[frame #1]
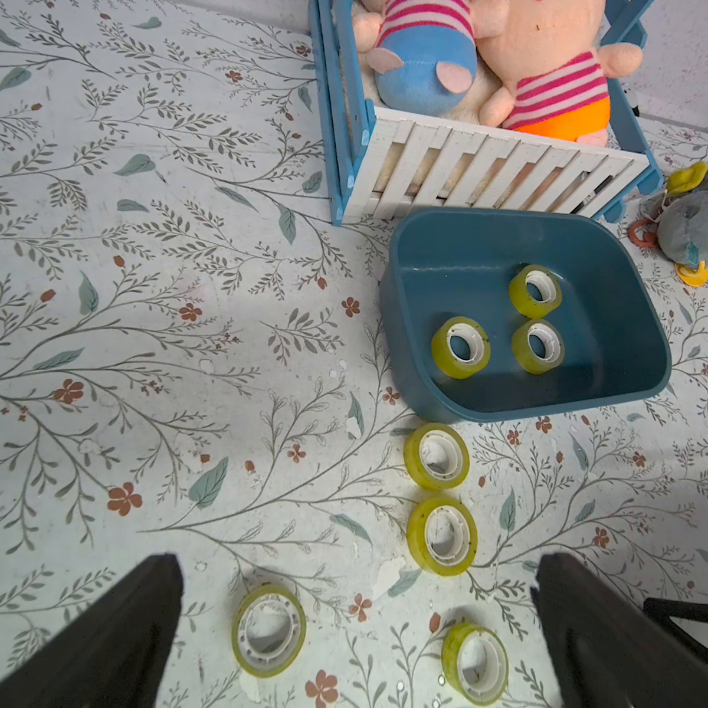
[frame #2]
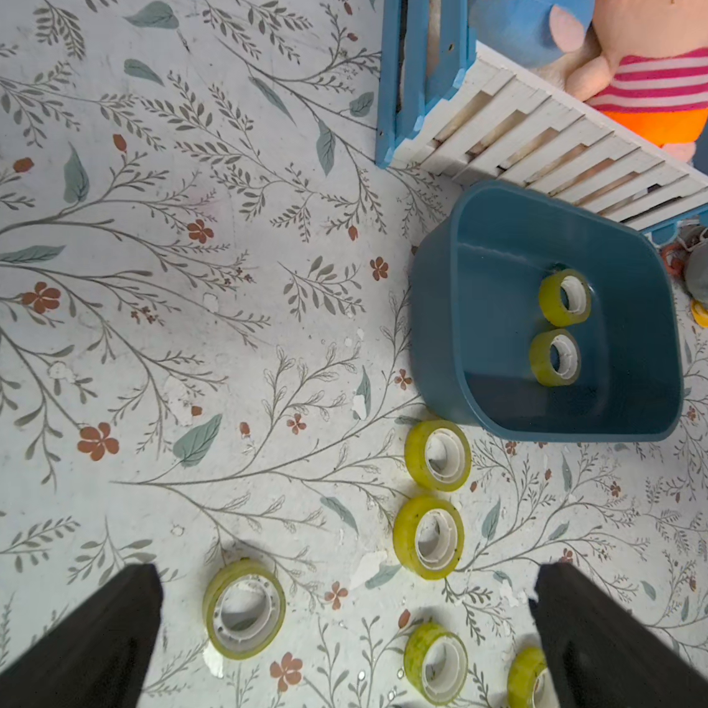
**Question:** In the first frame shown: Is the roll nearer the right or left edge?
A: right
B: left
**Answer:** A

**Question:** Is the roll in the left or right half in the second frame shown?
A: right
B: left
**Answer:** B

